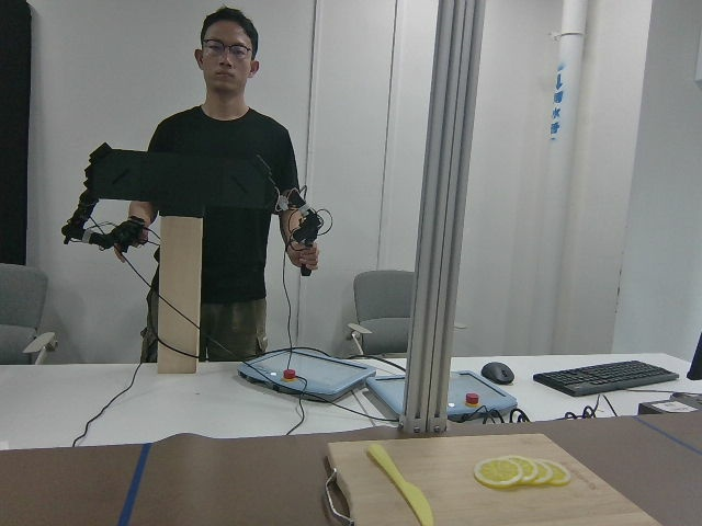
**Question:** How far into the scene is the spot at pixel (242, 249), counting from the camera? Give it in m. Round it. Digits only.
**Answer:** 1.6

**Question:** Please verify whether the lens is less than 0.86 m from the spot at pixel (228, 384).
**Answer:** No.

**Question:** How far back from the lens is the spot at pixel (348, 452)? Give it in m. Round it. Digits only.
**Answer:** 0.7

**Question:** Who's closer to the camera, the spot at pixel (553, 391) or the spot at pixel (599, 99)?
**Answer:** spot at pixel (553, 391)

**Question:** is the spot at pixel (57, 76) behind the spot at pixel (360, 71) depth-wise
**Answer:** No.

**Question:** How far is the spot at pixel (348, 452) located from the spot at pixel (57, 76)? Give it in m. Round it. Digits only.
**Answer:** 2.3

